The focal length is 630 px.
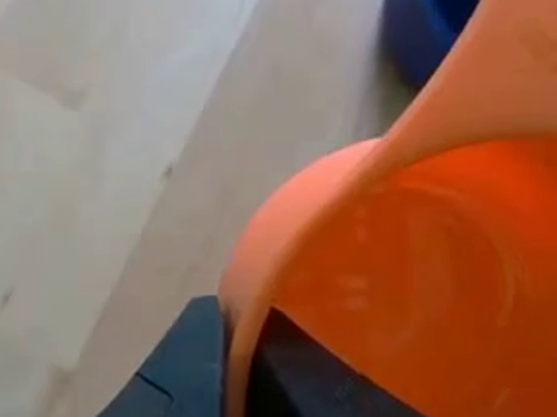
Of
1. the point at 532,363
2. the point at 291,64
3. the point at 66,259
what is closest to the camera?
the point at 532,363

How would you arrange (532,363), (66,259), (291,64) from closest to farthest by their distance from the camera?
1. (532,363)
2. (66,259)
3. (291,64)

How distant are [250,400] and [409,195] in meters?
0.063

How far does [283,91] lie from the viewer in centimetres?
27.9

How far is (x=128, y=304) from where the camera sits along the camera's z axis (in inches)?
9.95

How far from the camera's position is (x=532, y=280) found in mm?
131

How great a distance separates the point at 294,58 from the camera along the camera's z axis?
0.924 feet

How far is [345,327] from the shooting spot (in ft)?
0.436

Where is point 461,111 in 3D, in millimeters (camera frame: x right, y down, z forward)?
(22, -12, 83)

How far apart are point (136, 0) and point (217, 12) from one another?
0.036 meters

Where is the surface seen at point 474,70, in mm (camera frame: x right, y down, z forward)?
(24, -17, 83)

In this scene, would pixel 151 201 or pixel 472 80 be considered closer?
pixel 472 80

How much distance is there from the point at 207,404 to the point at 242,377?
0.056 feet

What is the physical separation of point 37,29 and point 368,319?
0.195 m

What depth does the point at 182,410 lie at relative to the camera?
6.3 cm

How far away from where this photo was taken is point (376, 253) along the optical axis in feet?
0.437

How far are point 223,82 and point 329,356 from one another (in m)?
0.209

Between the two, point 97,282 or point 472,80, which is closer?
point 472,80

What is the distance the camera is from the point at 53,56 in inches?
9.97

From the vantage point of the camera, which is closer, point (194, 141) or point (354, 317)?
point (354, 317)

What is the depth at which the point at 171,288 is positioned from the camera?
0.847ft

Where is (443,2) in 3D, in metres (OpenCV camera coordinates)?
(0.071, -0.091, 0.292)

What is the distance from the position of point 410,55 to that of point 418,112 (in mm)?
209
